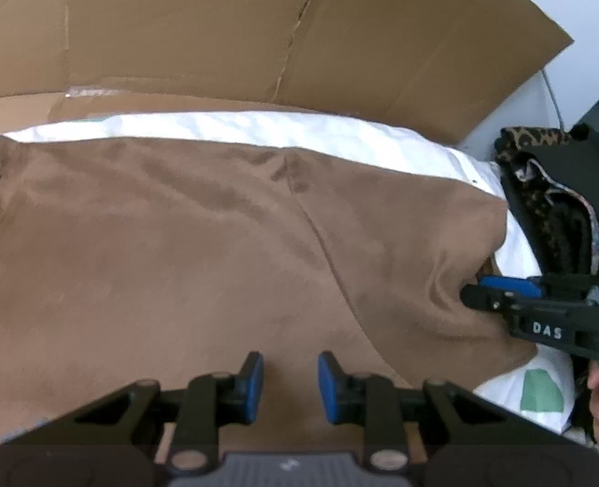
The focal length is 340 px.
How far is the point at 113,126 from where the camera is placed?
0.728 feet

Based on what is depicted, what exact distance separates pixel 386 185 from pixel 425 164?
6.7 centimetres

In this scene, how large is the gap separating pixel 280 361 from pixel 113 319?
0.086 metres

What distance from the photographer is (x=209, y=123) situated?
25.4cm

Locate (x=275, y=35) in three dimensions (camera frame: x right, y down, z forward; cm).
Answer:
(-2.0, -18.8, 26.2)

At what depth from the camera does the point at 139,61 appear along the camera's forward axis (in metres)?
0.269

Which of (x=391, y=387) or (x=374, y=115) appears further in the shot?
(x=374, y=115)

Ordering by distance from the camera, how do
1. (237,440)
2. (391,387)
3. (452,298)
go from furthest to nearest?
1. (452,298)
2. (237,440)
3. (391,387)

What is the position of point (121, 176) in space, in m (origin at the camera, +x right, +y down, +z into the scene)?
(-0.112, -0.044, 0.190)

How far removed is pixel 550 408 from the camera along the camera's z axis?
0.198 meters

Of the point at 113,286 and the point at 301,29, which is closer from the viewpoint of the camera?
the point at 113,286

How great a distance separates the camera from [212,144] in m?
0.228

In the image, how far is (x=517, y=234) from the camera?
298 millimetres

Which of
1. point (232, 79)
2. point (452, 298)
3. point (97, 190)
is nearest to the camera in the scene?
point (97, 190)

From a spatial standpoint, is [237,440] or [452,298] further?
[452,298]

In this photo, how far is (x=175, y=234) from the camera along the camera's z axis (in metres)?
0.182

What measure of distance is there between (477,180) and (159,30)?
1.166 ft

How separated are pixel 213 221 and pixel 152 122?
11.3cm

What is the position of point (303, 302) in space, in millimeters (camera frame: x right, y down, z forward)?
(2, 32, 183)

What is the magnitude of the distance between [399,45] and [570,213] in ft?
0.703

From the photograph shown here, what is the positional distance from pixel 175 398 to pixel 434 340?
16.7 cm

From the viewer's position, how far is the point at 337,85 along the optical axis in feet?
1.008

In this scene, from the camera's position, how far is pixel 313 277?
0.194 m
